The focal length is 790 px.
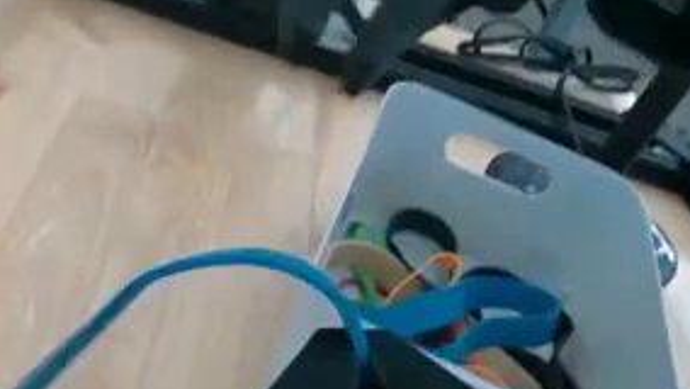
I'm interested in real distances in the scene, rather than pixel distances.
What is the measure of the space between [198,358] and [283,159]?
17.2 cm

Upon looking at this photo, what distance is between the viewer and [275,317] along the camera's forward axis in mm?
351

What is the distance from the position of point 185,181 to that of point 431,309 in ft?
0.490

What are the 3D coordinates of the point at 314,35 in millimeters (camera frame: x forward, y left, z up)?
(140, 6, 28)

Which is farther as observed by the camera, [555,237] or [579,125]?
[579,125]

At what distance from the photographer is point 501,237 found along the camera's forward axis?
433 millimetres

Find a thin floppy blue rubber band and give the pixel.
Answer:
[105,317]

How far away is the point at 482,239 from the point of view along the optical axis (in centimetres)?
43.5

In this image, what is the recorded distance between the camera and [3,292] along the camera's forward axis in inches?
11.89

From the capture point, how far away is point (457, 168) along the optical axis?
16.58 inches

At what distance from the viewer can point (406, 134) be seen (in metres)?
0.414

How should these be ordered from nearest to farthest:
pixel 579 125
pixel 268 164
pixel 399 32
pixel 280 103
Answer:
pixel 399 32 < pixel 268 164 < pixel 280 103 < pixel 579 125

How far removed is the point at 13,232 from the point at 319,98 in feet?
0.835

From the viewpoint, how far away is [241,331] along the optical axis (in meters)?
0.336

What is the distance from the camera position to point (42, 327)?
0.297 meters

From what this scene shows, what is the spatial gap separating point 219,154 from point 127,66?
0.093m

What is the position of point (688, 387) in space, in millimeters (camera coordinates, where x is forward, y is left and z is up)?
(434, -184, -104)

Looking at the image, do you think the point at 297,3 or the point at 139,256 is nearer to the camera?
the point at 297,3

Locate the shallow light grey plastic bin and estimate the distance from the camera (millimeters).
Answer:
[598, 258], 401 millimeters
